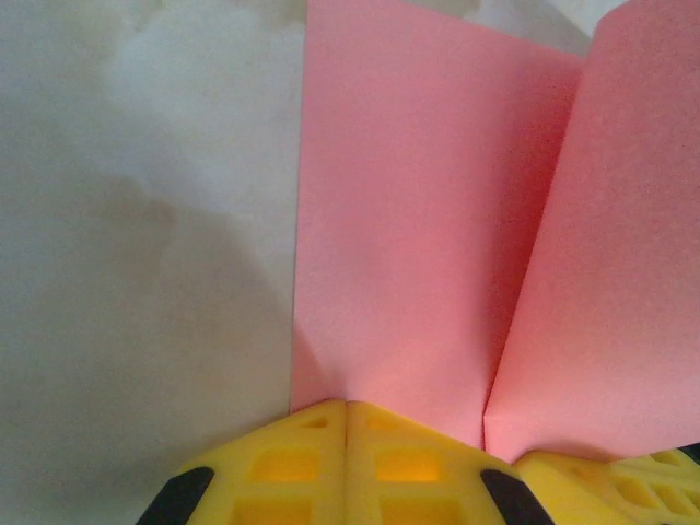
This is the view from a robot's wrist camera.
The forward offset of the pink sheet at pixel (598,380) from the gripper's fingertips along the gripper's axis is 6 millimeters.
Before approaching the pink sheet at pixel (598,380), the arm must first move 57 millimeters right and 7 millimeters up.
